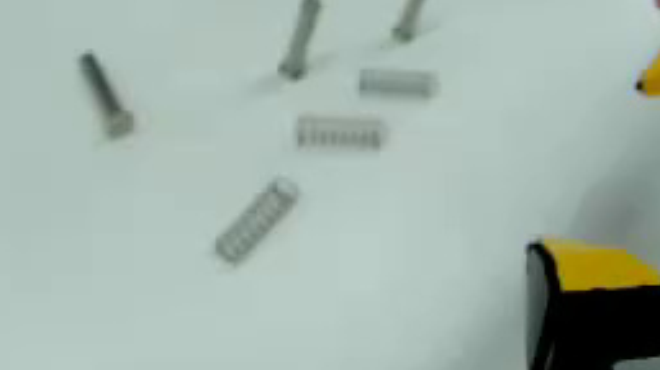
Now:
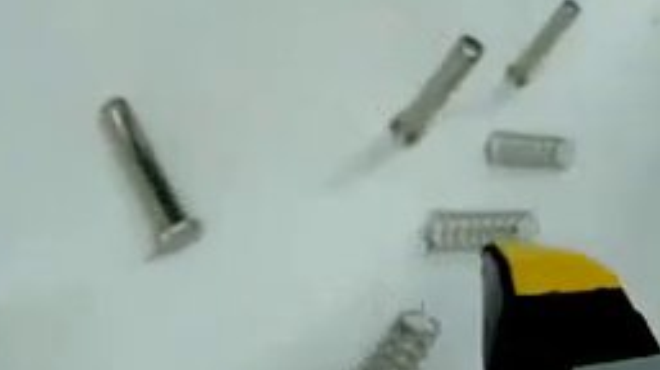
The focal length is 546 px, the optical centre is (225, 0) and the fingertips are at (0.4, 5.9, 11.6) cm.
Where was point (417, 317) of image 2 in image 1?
[283, 182]
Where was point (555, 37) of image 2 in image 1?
out of view
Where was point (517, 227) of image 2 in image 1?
[377, 134]
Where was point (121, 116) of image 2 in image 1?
[89, 62]
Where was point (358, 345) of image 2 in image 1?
[240, 201]
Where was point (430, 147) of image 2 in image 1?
[313, 79]
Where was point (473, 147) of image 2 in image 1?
[352, 79]
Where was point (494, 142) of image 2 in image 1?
[365, 77]
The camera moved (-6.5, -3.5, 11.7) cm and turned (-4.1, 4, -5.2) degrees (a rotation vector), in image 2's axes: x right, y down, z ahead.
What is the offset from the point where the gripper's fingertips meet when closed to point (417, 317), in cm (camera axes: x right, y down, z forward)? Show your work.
In image 1: (283, 182)
Lens distortion: too large to triangulate
Estimated depth ≈ 16.4 cm
Right of the camera ≈ 6.9 cm
Down from the camera ≈ 11.4 cm
Offset = (right, down, depth) - fingertips = (6.9, 11.4, 16.4) - (0.4, 5.9, 11.6) = (6.5, 5.5, 4.8) cm
Would the fingertips close on that exact spot? no
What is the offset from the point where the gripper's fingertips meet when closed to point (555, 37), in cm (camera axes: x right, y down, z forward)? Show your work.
In image 1: out of view, so can't triangulate
Estimated depth ≈ 25.4 cm
Right of the camera ≈ 17.7 cm
Down from the camera ≈ 2.0 cm
Offset = (right, down, depth) - fingertips = (17.7, 2.0, 25.4) - (0.4, 5.9, 11.6) = (17.3, -3.9, 13.8) cm
Would the fingertips close on that exact spot? no
